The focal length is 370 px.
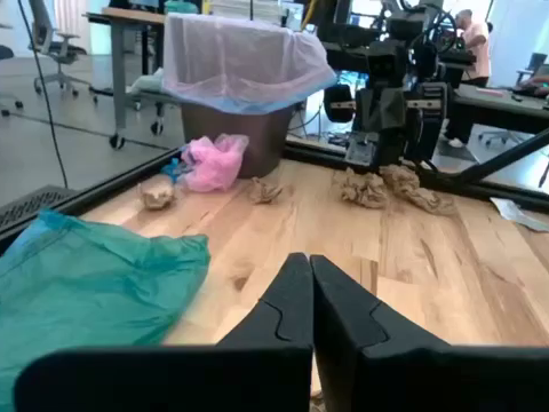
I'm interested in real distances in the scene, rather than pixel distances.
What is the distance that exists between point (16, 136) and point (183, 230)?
134.28 inches

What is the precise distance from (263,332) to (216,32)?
1.791 ft

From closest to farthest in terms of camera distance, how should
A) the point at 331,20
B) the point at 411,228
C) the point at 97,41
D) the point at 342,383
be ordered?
the point at 342,383 < the point at 411,228 < the point at 331,20 < the point at 97,41

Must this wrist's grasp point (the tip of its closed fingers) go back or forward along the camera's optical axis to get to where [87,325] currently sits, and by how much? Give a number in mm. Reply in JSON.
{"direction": "forward", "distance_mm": 175}

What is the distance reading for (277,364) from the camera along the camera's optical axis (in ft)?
0.11

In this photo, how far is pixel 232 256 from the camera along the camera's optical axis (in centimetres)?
41.4

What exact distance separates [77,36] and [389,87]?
527.3cm

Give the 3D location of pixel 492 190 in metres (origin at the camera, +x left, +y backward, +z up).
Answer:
(-0.445, -0.744, 0.032)

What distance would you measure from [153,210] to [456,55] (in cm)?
89.9

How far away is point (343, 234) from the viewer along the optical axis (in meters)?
0.50

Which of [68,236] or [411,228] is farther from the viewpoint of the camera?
[411,228]

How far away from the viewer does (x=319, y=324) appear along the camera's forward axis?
8.4 cm

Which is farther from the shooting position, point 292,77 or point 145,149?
point 145,149

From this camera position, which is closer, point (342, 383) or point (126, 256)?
point (342, 383)

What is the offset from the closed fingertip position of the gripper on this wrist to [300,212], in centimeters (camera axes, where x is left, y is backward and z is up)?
(-2.7, -44.5, 1.1)

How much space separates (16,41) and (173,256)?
16.861 feet

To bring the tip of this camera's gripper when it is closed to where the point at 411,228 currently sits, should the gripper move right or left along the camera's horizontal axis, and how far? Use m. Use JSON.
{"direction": "right", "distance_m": 0.191}

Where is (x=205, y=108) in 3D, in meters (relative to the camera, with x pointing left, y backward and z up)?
(0.111, -0.596, 0.156)

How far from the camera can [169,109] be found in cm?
391.0

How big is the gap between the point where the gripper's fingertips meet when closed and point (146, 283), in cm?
26.9

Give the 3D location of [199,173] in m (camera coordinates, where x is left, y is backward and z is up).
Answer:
(0.115, -0.575, 0.050)

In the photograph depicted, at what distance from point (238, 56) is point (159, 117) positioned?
10.856 ft

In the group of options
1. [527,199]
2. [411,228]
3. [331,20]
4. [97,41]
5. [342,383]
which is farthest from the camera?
[97,41]

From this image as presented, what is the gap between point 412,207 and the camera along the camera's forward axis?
0.62m

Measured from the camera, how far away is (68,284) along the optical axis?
13.03 inches

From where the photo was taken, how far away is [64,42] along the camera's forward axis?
4.61 m

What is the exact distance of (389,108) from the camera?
548mm
